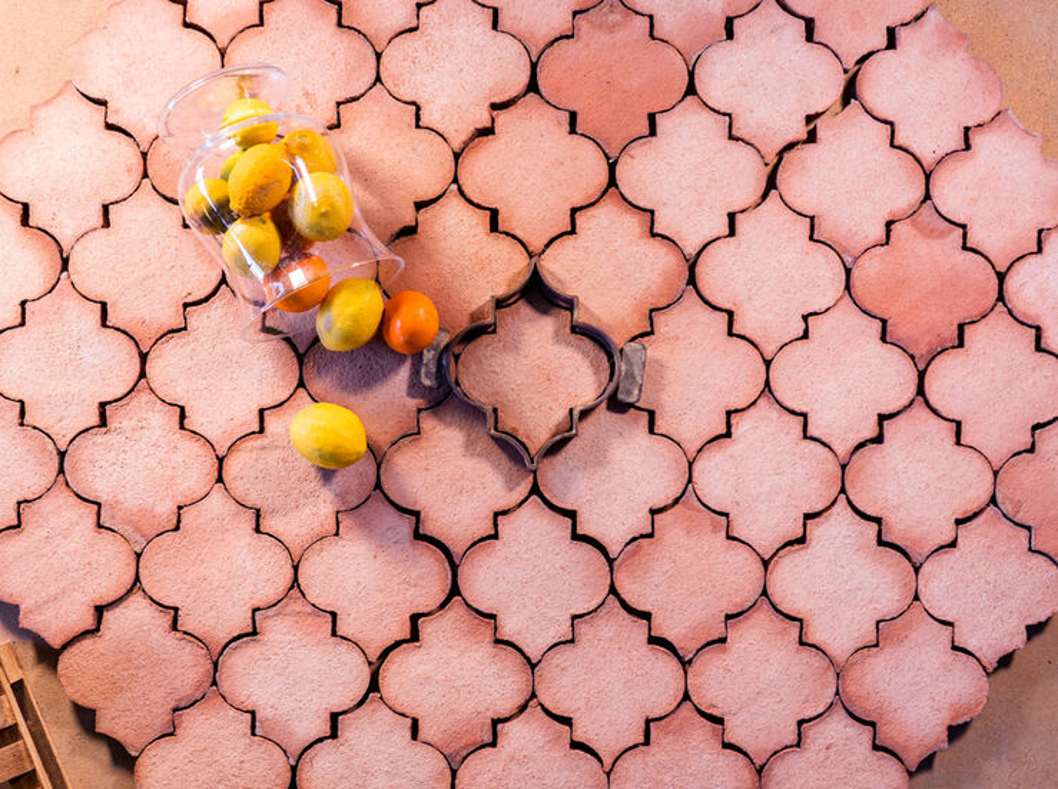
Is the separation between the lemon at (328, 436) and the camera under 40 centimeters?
no
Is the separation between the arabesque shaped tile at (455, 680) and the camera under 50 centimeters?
no
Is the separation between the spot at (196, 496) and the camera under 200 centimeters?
yes
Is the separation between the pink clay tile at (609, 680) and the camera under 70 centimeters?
no
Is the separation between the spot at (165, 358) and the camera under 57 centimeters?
no
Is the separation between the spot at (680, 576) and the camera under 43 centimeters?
no
